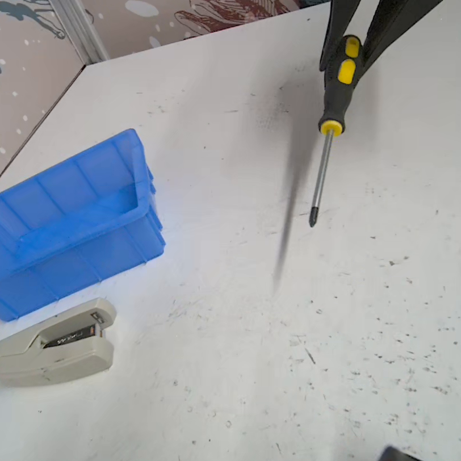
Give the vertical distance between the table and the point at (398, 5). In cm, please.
11.8 cm
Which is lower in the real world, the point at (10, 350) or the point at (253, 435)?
the point at (253, 435)
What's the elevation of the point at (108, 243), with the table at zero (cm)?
4.1 cm
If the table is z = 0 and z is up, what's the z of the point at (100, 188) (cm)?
1.7 cm
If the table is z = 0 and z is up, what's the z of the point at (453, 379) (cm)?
0.0 cm
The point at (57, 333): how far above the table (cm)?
2.2 cm
